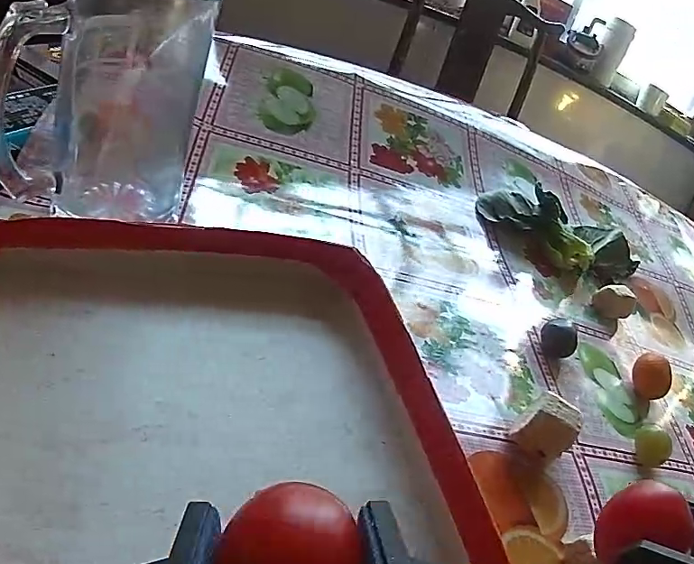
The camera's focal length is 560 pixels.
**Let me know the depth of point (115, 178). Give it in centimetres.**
approximately 28.0 centimetres

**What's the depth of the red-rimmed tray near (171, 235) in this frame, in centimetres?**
approximately 28.1 centimetres

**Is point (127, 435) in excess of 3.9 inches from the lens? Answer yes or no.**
yes

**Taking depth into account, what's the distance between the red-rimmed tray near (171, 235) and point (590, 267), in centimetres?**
approximately 37.8 centimetres

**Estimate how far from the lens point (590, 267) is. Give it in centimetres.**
approximately 48.5 centimetres

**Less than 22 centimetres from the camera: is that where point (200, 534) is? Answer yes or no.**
yes

